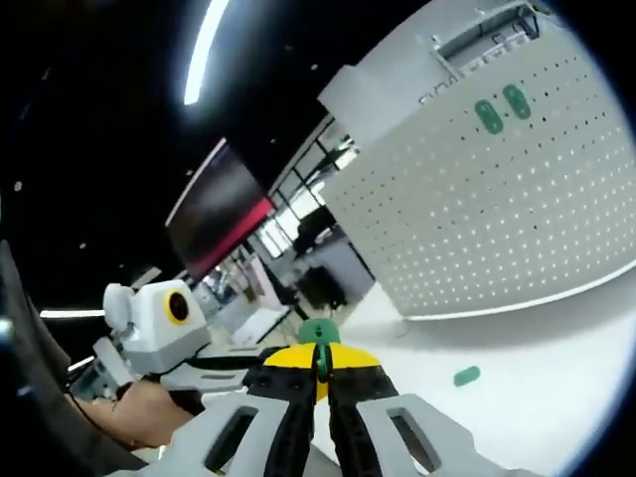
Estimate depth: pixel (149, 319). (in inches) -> 4 inches from the camera.
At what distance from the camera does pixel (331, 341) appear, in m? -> Its depth is about 0.11 metres.
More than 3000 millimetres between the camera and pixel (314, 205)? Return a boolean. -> true
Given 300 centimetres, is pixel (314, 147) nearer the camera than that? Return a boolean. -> false
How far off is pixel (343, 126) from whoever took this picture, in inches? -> Looks like 104 inches.
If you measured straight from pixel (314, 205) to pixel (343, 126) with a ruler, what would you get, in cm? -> The distance is about 239 centimetres.
